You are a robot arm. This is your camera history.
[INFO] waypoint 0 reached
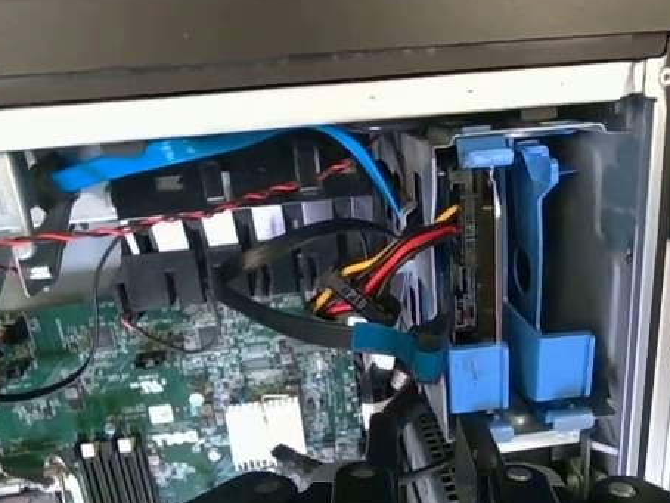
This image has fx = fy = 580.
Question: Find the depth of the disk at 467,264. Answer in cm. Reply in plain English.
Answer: Roughly 19.4 cm from the viewpoint.

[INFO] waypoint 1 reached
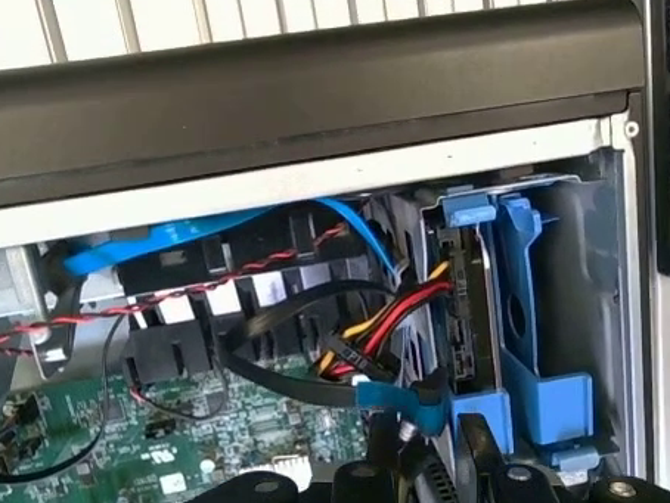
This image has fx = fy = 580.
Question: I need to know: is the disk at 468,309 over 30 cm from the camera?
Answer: Nope.

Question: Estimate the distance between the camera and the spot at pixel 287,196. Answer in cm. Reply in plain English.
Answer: 17.9 cm from the camera.

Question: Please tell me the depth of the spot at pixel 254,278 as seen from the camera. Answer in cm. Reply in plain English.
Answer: Maybe 25.4 cm.

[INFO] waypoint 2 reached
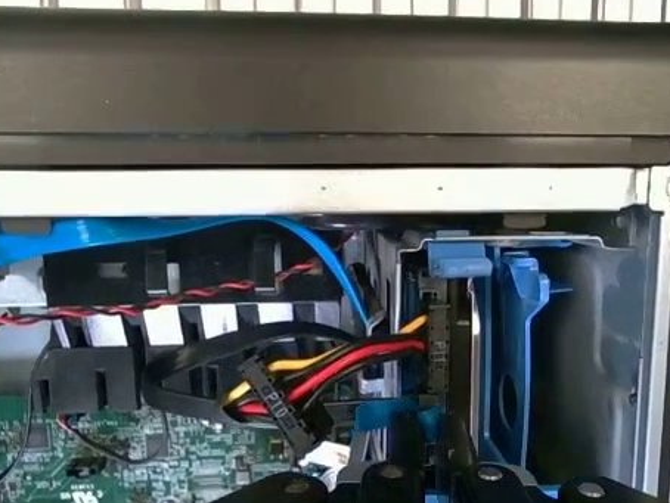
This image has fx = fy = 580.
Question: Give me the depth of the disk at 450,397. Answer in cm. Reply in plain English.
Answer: I'd say 16.8 cm.

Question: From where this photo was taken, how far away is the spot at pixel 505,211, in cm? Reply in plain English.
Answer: The depth is 14.3 cm.

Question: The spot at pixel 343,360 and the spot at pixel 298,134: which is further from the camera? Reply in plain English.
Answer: The spot at pixel 343,360.

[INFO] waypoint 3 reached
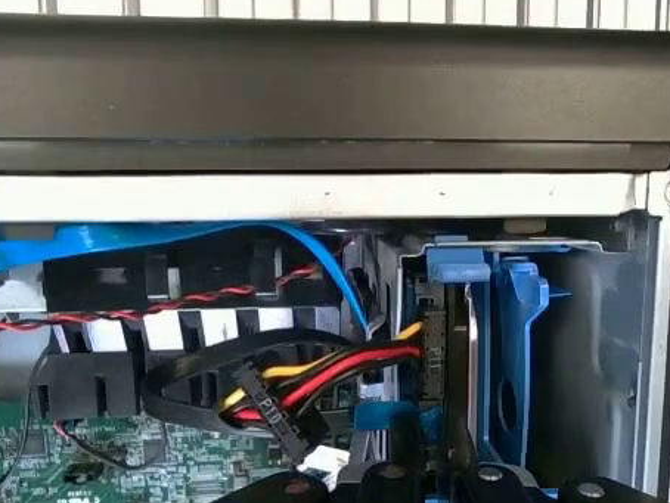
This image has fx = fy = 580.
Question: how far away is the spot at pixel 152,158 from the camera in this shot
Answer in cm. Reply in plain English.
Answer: Close to 14.0 cm.

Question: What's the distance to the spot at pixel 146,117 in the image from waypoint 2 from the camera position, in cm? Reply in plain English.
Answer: It's roughly 13.7 cm from the lens.

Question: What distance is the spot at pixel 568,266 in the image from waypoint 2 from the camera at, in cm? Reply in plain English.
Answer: Approximately 19.4 cm.

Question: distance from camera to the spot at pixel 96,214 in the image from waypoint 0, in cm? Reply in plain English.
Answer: That's 24.2 cm.

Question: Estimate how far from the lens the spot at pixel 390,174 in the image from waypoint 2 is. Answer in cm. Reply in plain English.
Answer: It's about 14.1 cm away.

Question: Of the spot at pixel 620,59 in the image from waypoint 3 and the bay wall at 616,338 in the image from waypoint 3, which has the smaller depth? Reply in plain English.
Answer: The spot at pixel 620,59 in the image from waypoint 3, it seems.

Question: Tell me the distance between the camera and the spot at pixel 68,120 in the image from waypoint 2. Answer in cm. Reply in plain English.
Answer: It's roughly 13.7 cm from the lens.

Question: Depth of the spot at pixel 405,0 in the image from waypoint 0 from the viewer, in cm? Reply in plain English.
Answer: Roughly 16.0 cm.

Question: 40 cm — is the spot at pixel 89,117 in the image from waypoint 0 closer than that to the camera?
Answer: Yep.

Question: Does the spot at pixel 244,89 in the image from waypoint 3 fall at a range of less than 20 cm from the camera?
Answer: Yep.

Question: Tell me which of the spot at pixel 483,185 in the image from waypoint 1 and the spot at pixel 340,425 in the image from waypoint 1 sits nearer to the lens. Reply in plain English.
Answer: It's the spot at pixel 483,185 in the image from waypoint 1.

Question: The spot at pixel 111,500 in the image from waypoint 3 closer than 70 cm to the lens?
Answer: Yep.

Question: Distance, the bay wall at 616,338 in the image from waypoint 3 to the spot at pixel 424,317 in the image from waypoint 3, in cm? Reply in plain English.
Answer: The distance is about 6.8 cm.

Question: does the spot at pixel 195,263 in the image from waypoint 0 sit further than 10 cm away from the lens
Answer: Yep.

